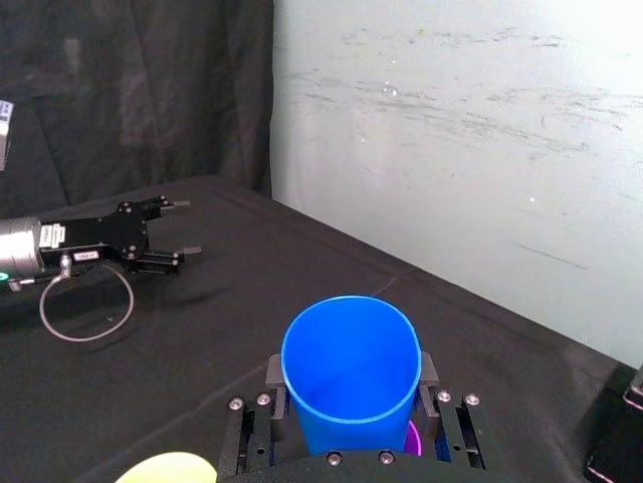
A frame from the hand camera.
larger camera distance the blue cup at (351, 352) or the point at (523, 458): the point at (523, 458)
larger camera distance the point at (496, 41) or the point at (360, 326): the point at (496, 41)
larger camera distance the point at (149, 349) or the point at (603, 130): the point at (603, 130)
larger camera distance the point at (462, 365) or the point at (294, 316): the point at (294, 316)
